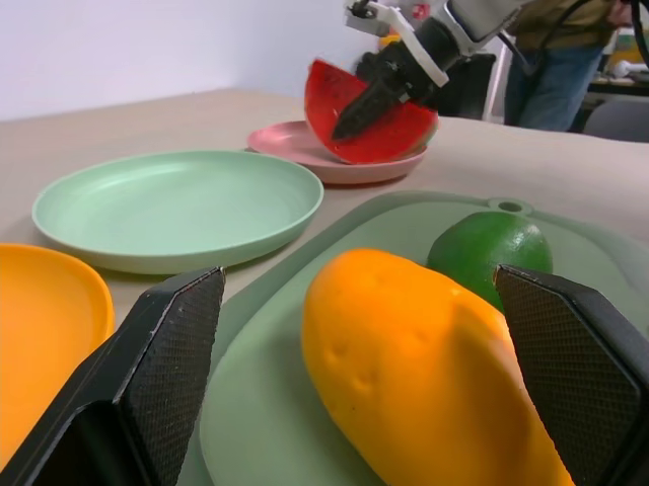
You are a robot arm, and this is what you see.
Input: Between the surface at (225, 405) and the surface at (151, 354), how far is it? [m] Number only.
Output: 0.088
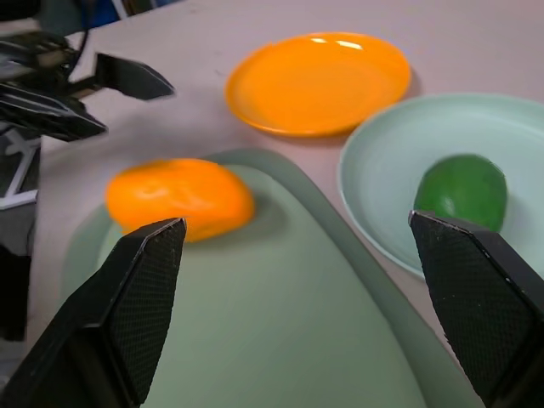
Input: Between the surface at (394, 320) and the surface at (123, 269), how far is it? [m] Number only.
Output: 0.179
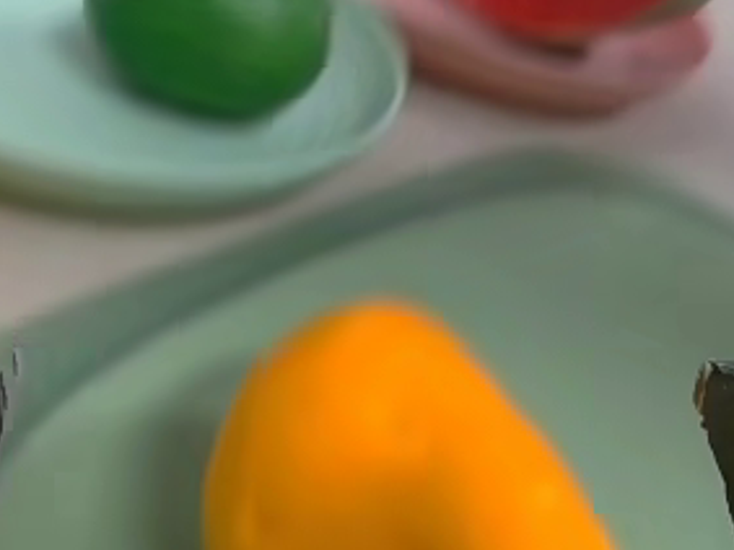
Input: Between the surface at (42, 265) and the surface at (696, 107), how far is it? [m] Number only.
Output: 0.272
